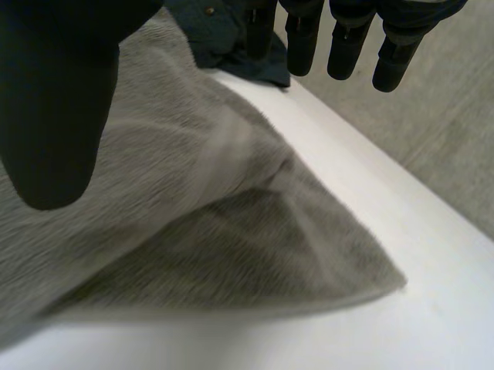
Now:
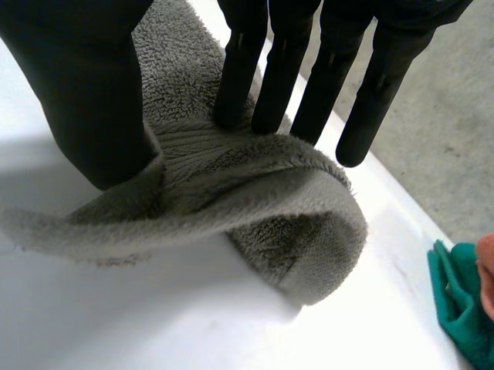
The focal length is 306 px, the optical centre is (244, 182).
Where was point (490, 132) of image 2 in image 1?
out of view
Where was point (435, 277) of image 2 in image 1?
out of view
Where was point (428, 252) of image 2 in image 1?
out of view
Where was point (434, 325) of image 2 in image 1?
out of view
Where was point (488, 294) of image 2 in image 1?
out of view
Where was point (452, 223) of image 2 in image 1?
out of view
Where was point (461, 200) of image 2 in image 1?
out of view
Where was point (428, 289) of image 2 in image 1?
out of view
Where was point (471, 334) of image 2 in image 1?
out of view
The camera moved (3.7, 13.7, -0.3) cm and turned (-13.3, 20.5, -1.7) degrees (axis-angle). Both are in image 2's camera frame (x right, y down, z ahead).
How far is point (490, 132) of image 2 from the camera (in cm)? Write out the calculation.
Match in image 1: out of view, so can't triangulate
Estimated depth ≈ 52.9 cm
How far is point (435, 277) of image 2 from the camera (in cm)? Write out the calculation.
Match in image 1: out of view, so can't triangulate
Estimated depth ≈ 31.3 cm
